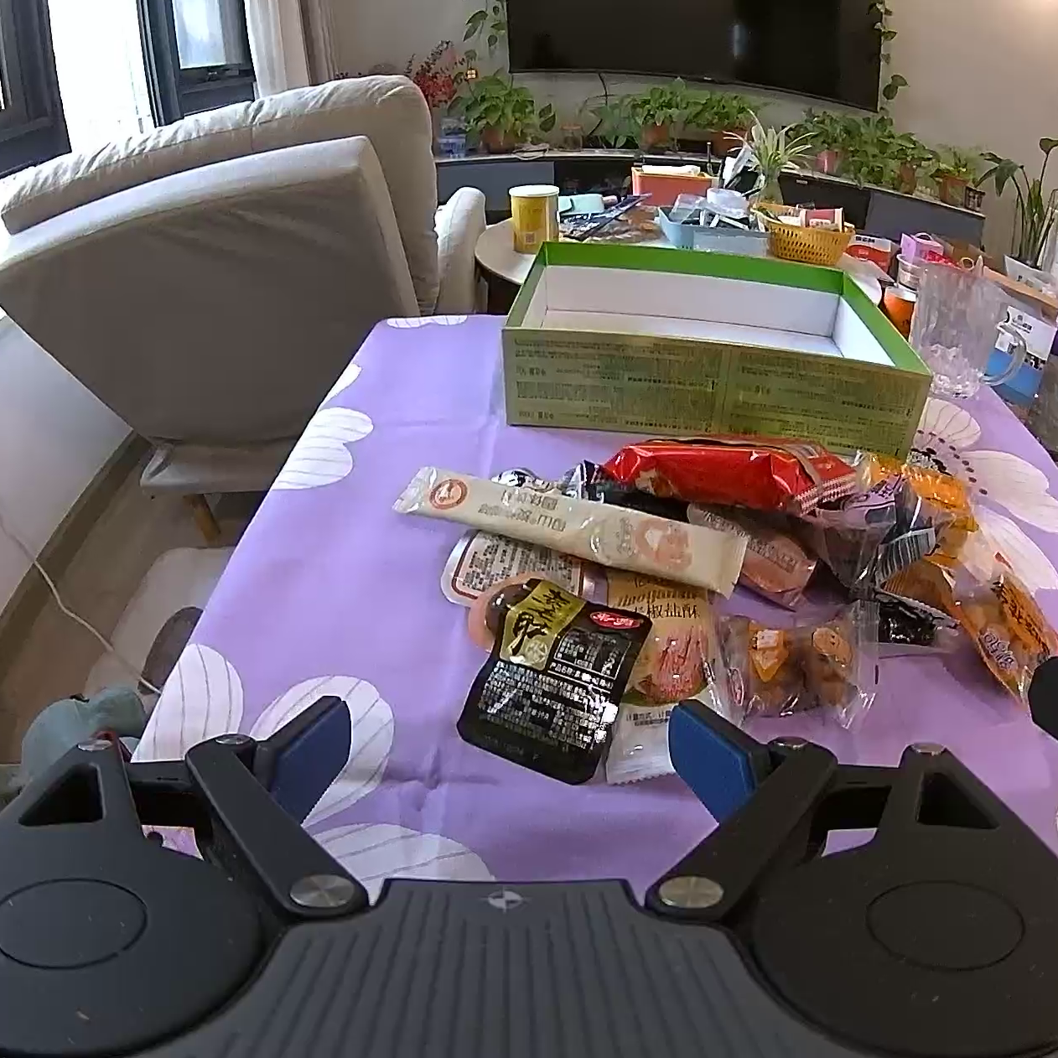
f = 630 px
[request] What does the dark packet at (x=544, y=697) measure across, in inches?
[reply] 2.1
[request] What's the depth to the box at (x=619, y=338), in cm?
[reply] 34.6
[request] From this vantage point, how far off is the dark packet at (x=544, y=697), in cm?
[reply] 23.4
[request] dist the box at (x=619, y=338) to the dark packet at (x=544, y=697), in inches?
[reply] 8.6
